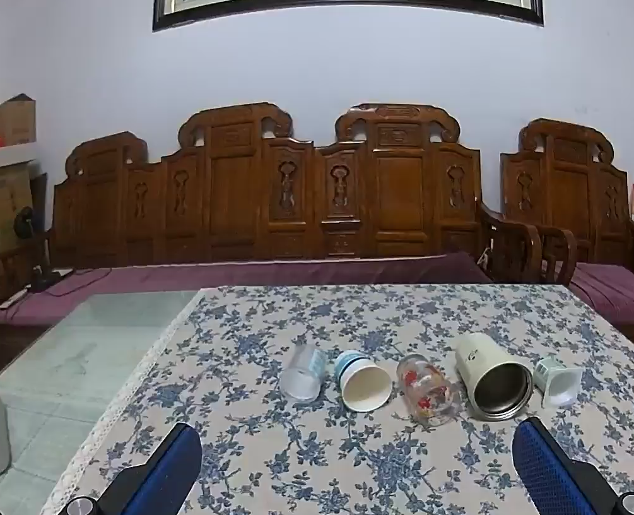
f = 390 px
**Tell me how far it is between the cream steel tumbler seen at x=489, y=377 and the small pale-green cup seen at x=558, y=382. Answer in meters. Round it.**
About 0.12m, straight-line.

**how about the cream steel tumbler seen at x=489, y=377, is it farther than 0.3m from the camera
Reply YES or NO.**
YES

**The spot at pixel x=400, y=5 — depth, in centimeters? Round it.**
That's 144cm.

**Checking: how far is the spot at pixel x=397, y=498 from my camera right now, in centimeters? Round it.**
About 35cm.

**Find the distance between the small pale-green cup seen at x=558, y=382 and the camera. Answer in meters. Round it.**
0.46m, roughly.

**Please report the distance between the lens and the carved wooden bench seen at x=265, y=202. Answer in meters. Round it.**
Its depth is about 1.64m.

